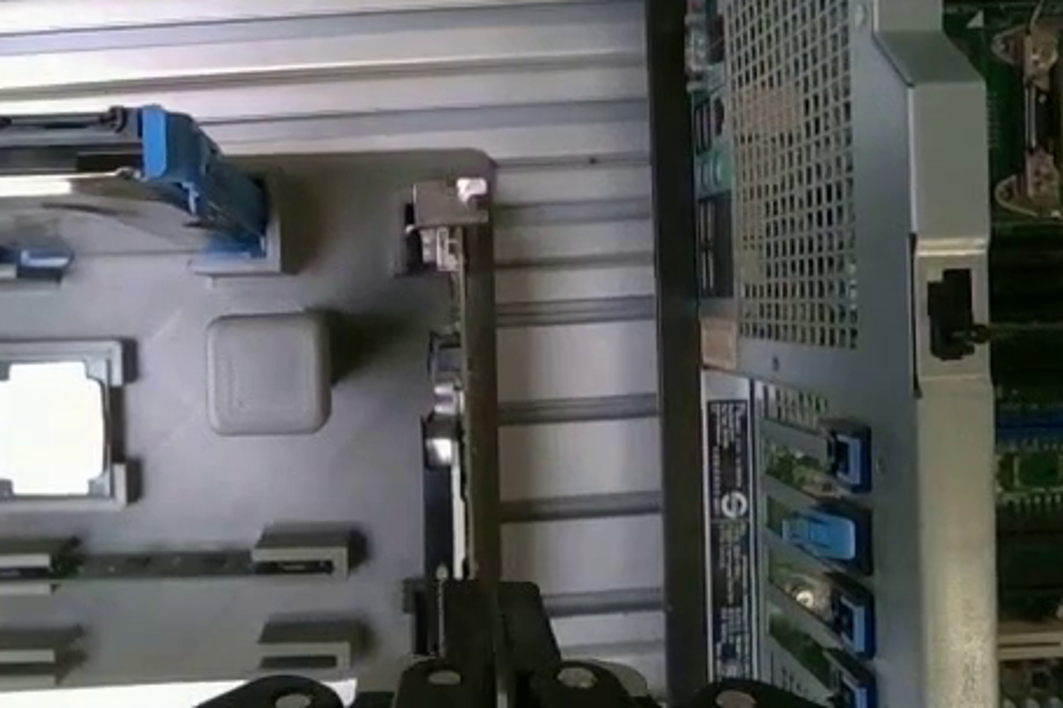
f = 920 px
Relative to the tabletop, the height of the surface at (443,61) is 0 inches.
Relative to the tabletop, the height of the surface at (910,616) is 6 inches.
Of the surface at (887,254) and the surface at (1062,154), the surface at (1062,154) is lower.
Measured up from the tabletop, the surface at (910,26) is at 6 inches.
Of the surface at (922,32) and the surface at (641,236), the surface at (922,32) is higher.
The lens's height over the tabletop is 14 inches.
